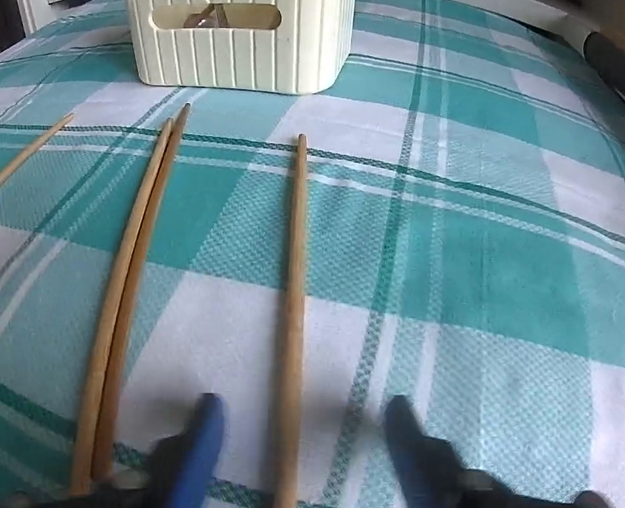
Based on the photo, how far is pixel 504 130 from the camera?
0.260 metres

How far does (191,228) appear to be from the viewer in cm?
17.8

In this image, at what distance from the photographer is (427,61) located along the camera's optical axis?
337mm

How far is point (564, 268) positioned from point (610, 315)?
3.4 centimetres

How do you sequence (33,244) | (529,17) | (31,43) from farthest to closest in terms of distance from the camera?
1. (529,17)
2. (31,43)
3. (33,244)

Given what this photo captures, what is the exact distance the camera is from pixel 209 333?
0.467ft

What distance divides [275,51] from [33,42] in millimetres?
463

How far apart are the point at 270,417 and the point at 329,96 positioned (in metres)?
0.221

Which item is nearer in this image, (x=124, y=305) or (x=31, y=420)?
(x=31, y=420)

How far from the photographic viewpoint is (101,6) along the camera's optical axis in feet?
1.748

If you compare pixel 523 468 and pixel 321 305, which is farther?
pixel 321 305

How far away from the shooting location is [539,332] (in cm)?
14.8

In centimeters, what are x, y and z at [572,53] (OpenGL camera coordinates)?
(41.0, 33.0, -48.3)

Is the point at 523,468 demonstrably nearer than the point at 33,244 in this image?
Yes

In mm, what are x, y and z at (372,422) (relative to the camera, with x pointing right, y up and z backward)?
(20, -55, -123)

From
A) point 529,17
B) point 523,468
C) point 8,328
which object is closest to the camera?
point 523,468

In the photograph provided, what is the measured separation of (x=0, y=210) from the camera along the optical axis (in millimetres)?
185

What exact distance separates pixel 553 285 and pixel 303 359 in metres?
0.123

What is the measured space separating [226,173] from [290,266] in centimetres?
7.3

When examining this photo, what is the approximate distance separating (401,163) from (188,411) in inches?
6.60

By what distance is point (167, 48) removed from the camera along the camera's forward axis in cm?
25.3

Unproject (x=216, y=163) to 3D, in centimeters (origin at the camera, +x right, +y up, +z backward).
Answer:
(-5.2, 5.0, -21.1)

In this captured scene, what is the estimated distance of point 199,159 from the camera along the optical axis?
0.700 feet
